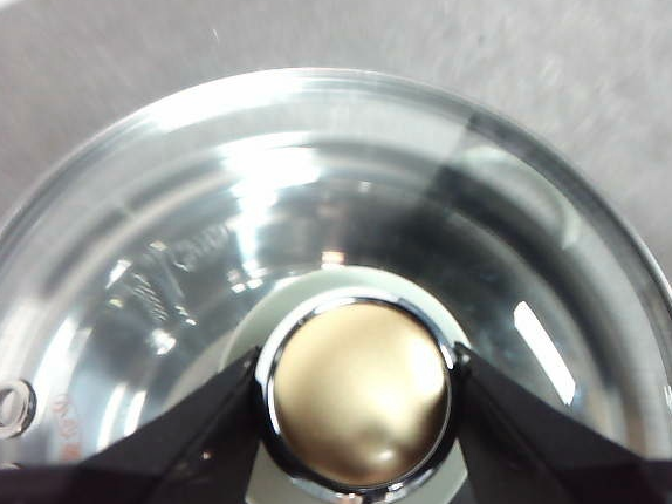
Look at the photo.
Input: From the viewpoint of this shot, is the surface at (144,67) under 100 centimeters away?
Output: Yep
Input: Please compare the surface at (419,314) and the surface at (468,74) and say which is nearer to the camera. Tell me briefly.
Output: The surface at (419,314) is closest.
Input: Let me check the distance from the surface at (393,291) to the surface at (304,501). (in cm) Tell me briefly.
Output: 5.3 centimeters
Input: What's the camera's distance to the surface at (211,467)? (in cm) Tell me briefly.
Output: Close to 9.1 centimeters.
Input: Quick one: depth of the surface at (304,501)? (in cm) Tell me briefly.
Output: Its depth is about 12.3 centimeters.
Input: Does the surface at (393,291) appear closer to the camera than the surface at (217,489) in this picture?
Output: Nope
